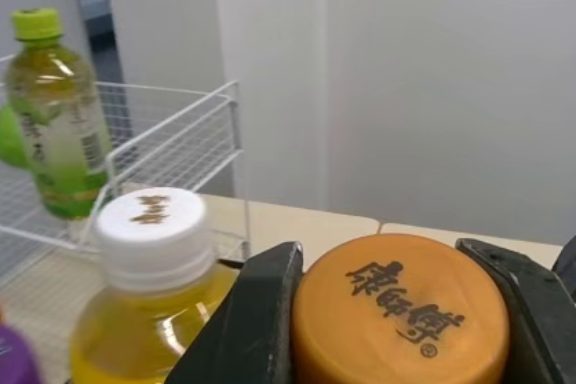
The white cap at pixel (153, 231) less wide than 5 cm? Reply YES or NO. YES
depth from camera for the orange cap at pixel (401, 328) 7.1 cm
